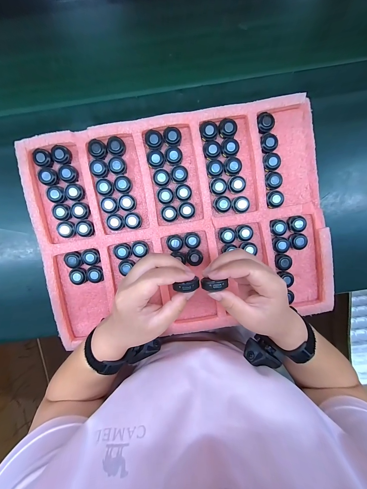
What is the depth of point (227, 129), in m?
0.31
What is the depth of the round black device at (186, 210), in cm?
33.3
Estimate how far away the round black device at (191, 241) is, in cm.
33.7
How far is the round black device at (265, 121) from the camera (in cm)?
31.7
